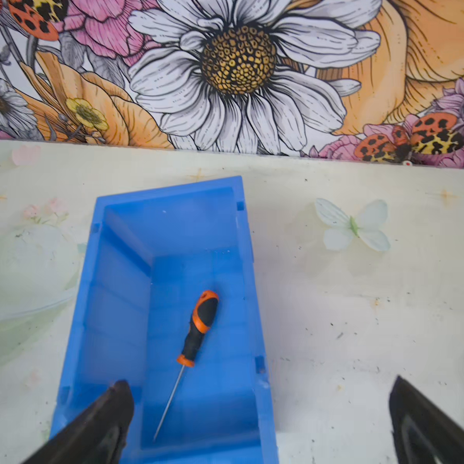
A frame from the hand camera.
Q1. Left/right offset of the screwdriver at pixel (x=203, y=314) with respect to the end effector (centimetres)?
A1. 6 to the left

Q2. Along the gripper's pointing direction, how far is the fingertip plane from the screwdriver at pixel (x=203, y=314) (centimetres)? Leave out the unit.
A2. 17

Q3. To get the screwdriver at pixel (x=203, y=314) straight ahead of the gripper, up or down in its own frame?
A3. down

